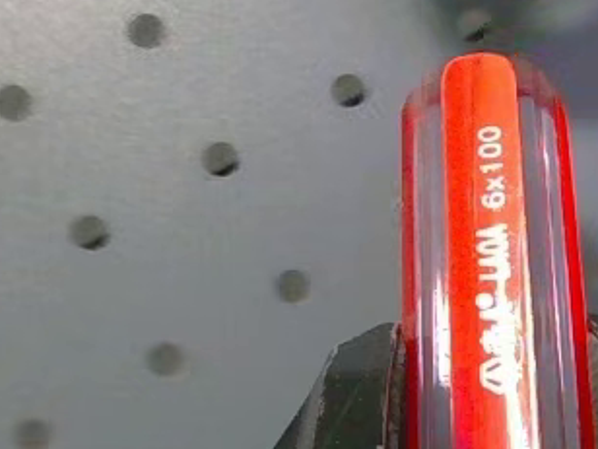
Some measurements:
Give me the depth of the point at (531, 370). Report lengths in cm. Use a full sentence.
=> Looking through the camera, the point at (531, 370) is about 8.0 cm away.
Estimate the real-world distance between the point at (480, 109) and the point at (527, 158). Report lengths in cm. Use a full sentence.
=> The Euclidean distance from the point at (480, 109) to the point at (527, 158) measures 0.9 cm.
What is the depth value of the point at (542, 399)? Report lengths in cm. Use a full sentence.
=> Measured from the camera, the point at (542, 399) is 8.0 cm away.
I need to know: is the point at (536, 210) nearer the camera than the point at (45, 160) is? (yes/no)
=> yes
